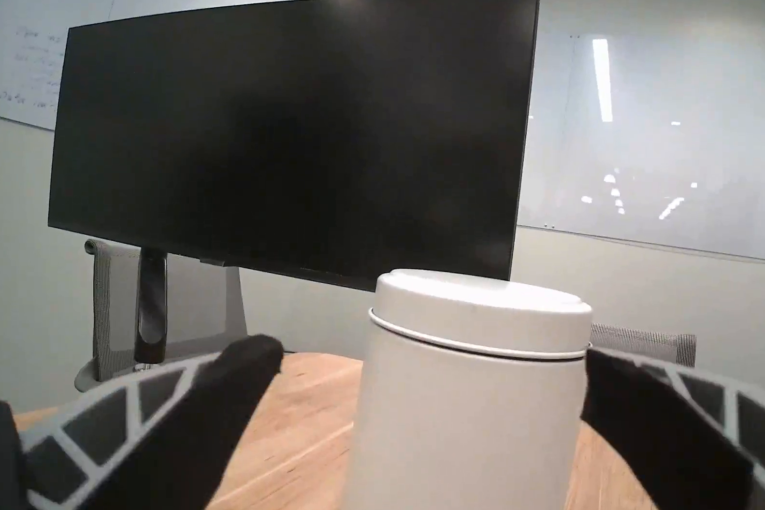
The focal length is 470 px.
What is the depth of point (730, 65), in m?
2.519
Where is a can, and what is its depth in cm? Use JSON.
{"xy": [461, 478], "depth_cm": 27.9}
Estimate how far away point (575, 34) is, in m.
2.851
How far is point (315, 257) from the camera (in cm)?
57.4
